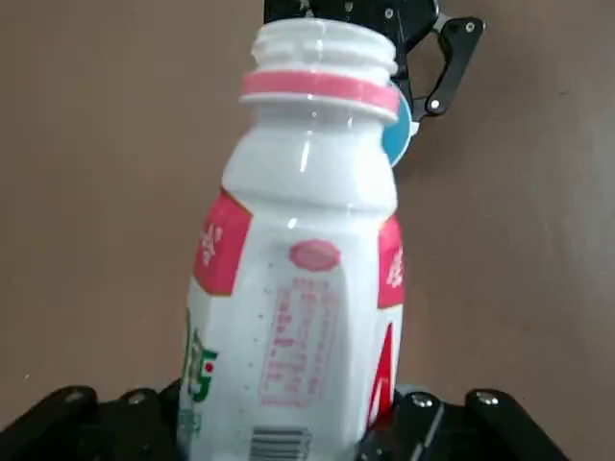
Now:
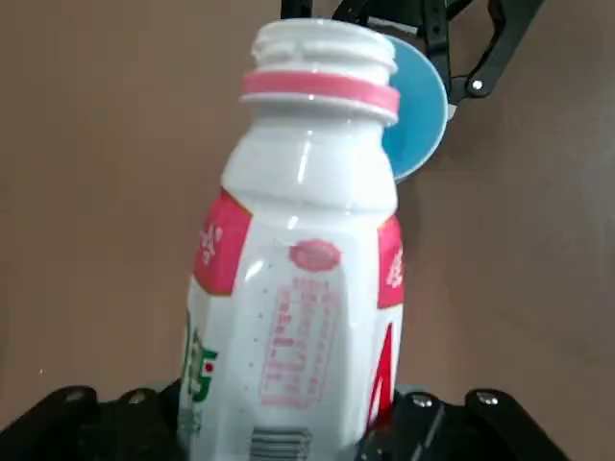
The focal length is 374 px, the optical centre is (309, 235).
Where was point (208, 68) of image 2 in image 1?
[192, 98]
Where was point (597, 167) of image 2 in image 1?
[544, 173]
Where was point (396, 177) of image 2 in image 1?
hidden
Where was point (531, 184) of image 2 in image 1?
[489, 190]
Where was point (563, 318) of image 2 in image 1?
[528, 308]
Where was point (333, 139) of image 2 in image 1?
moved
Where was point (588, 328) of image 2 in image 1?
[551, 317]
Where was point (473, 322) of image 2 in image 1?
[446, 316]
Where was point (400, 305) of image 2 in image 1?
on the gripper
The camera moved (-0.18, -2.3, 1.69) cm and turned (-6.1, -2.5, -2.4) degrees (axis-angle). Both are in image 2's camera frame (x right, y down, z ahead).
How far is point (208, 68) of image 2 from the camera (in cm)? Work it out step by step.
Same point in image 1: (192, 98)
Lens distortion: small
Corrected for the turn = (192, 98) rotated by (6.1, 2.5, 2.4) degrees = (212, 48)
Disparity in y = 48 - 68 = -20 px
Pixels from centre = 48 - 235 = -187 px
Depth = (focal length * move down - pixels from centre * move ahead) / disparity = (374 * (-2.3) - (-187) * 1.69) / (-20) = (-860.2 - (-316.03)) / (-20) = -544.17 / (-20) = 27.2 cm
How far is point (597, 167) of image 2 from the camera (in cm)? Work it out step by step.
Same point in image 1: (544, 173)
Lens distortion: small
Corrected for the turn = (544, 173) rotated by (6.1, 2.5, 2.4) degrees = (577, 140)
Disparity in y = 140 - 167 = -27 px
Pixels from centre = 140 - 235 = -95 px
Depth = (focal length * move down - pixels from centre * move ahead) / disparity = (374 * (-2.3) - (-95) * 1.69) / (-27) = (-860.2 - (-160.55)) / (-27) = -699.65 / (-27) = 25.9 cm
